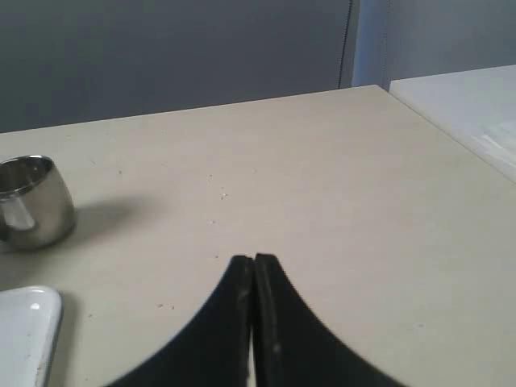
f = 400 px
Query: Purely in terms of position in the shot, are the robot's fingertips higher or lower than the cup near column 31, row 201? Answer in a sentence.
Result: The robot's fingertips are lower in the shot.
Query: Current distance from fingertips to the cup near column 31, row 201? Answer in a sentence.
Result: I estimate 12.7 inches.
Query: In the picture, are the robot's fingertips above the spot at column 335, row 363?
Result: Yes.
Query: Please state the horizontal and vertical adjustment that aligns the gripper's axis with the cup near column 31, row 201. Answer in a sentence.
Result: Move the gripper 8.0 inches to the left and 3.0 inches down.
